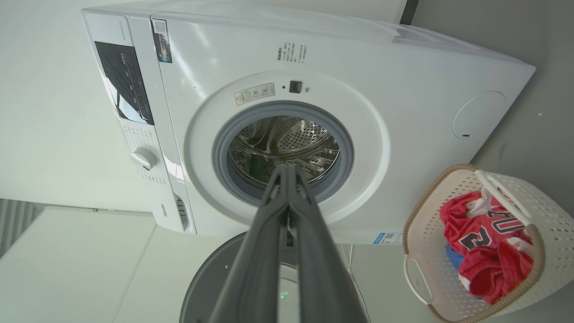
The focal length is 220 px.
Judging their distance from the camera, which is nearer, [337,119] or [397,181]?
[337,119]

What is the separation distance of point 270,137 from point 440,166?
1.953 ft

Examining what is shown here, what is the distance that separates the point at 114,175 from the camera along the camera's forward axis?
4.384ft

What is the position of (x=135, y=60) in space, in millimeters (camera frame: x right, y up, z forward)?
(-255, 168, 372)

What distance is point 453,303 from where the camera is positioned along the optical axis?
45.8 centimetres

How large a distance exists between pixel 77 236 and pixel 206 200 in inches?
56.38

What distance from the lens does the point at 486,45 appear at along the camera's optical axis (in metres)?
0.53

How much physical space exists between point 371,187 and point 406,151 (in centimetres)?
13.1

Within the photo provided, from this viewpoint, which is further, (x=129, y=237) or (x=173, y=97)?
(x=129, y=237)

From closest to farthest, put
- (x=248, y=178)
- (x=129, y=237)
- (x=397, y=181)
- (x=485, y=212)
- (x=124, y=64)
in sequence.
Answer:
(x=124, y=64) < (x=485, y=212) < (x=397, y=181) < (x=248, y=178) < (x=129, y=237)

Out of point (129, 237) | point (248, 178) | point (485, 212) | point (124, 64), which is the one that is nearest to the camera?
point (124, 64)

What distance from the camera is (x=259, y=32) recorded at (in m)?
0.34

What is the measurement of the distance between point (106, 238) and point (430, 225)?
177.7 cm

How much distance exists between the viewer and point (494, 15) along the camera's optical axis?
20.01 inches

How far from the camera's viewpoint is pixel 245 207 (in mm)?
645

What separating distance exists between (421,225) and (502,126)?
0.29 m

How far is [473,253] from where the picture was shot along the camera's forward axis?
407 millimetres

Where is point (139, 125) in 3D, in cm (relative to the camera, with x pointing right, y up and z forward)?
(-30.4, 7.1, 45.9)

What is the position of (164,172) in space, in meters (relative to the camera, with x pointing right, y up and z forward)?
(-0.290, -0.031, 0.535)

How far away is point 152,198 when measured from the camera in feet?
1.97

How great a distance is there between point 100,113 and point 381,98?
128.0 cm

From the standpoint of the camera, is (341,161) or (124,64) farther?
(341,161)

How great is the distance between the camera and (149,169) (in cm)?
51.3
